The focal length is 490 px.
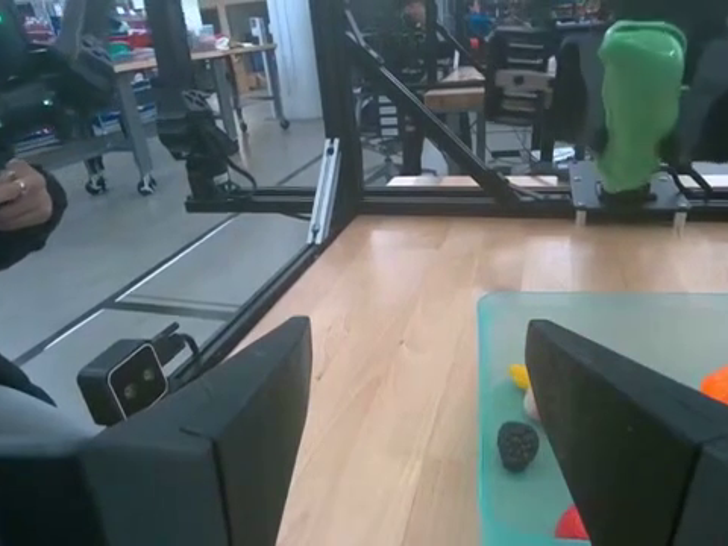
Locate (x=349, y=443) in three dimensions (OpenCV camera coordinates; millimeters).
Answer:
(-9, 110, 316)

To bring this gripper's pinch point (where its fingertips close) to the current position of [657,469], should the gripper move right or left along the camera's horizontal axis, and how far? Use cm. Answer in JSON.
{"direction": "right", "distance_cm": 2.7}

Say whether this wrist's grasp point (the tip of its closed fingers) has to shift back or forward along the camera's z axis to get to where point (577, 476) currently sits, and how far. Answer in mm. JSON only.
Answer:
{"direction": "back", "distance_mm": 24}

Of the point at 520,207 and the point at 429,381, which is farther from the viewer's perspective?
the point at 520,207

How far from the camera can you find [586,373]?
80 mm

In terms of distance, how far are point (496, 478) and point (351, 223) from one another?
0.45m

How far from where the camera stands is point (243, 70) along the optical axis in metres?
5.09

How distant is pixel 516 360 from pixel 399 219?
360 millimetres

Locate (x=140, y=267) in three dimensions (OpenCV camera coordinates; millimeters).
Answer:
(-1265, -31, 2793)

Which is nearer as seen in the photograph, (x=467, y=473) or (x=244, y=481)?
(x=244, y=481)

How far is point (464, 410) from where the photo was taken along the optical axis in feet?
1.10

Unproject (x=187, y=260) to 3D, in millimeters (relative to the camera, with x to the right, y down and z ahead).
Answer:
(-1018, -76, 2851)

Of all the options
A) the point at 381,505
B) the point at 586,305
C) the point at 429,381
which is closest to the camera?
the point at 381,505

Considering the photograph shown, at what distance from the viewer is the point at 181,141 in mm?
704

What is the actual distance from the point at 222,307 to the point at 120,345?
1977 millimetres

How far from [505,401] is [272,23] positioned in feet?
17.41

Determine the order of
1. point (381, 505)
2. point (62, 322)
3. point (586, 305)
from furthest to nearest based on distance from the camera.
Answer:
point (62, 322) → point (586, 305) → point (381, 505)

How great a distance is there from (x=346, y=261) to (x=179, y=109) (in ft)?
1.07

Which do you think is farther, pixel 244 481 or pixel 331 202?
pixel 331 202

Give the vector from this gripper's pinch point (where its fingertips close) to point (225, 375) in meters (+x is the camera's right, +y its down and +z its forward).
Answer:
(-0.034, -0.001, -0.031)

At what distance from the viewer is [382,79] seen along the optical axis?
0.61 m

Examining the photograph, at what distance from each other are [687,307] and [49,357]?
7.596ft

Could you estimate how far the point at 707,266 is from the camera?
1.537 ft

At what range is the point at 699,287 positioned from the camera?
43.8 centimetres

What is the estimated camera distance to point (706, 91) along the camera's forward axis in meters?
0.23

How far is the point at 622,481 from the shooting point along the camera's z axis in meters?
0.07

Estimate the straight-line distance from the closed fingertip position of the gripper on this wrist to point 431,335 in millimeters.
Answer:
312
